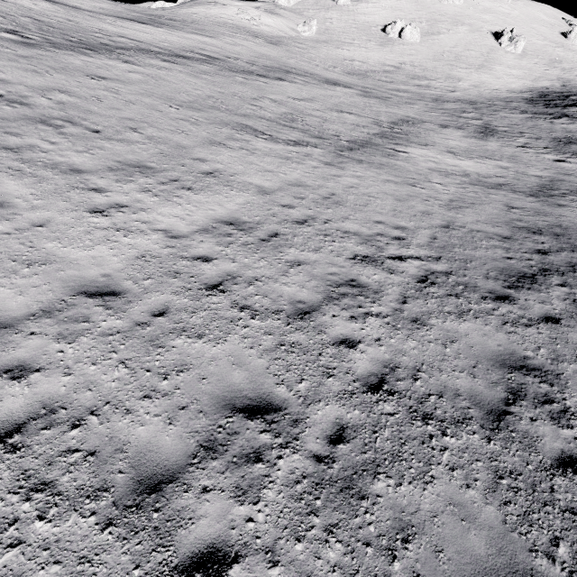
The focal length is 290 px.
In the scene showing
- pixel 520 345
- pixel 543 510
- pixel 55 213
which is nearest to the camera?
pixel 543 510

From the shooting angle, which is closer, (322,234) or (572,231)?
(322,234)

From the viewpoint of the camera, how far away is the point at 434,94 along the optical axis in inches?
1607

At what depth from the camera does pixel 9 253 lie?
627 cm

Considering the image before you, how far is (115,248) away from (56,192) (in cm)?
291

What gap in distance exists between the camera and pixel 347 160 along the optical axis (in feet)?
48.3

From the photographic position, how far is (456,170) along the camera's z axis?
53.5 ft

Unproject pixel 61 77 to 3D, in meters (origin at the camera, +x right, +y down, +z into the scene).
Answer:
(-10.90, -10.16, 13.87)

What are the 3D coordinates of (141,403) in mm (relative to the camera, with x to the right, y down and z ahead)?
(-2347, 1830, 4594)

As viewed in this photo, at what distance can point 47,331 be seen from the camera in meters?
5.23

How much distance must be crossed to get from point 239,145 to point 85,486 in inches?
511

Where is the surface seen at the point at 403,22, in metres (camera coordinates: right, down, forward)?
(23.32, -53.87, 58.53)

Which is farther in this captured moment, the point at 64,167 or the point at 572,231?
the point at 572,231

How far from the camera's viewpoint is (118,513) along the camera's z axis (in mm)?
3586

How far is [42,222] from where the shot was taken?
7.12 meters

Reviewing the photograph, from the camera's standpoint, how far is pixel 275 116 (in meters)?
17.2

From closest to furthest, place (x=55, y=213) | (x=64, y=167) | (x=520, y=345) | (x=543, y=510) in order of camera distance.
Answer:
(x=543, y=510), (x=520, y=345), (x=55, y=213), (x=64, y=167)

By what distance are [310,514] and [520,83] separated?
76440 mm

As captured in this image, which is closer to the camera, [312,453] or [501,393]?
[312,453]

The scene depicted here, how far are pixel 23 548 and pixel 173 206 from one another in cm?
775

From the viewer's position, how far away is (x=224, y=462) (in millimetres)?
4184

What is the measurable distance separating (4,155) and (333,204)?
10437mm

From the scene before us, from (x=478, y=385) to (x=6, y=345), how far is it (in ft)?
28.5
